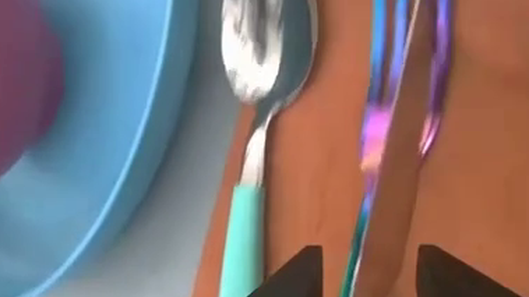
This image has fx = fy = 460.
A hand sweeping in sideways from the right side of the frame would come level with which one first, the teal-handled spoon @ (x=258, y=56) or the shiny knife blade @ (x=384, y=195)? the shiny knife blade
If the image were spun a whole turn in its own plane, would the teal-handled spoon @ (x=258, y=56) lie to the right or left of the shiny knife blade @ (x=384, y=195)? left
